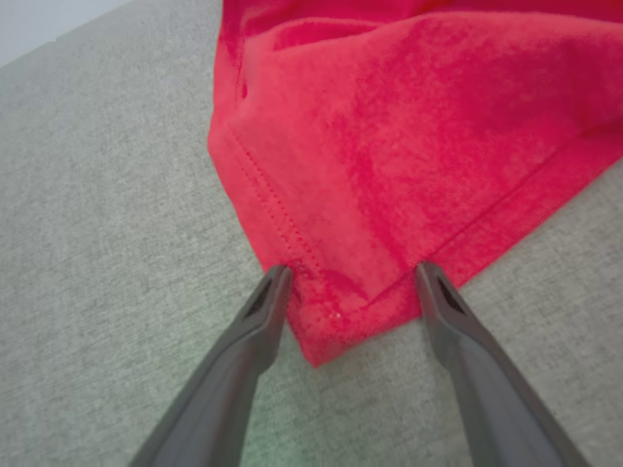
Operator: i need the depth for the spot at [116, 143]
Give it in mm. Just the number.
Robot: 148
Operator: Between the spot at [583, 371] and the spot at [302, 278], what's the distance (mm)? Just the number.
Robot: 80
Operator: Say which is nearer to the lens: the spot at [583, 371] or the spot at [126, 318].
Robot: spot at [583, 371]
Operator: Find the distance between the spot at [302, 278] and the camera. Give it in mm. Just the number.
Robot: 100
Operator: Estimate how far the spot at [126, 318] lies from the spot at [216, 271] in the physical scene. Give it in mm. Just the number.
Robot: 34
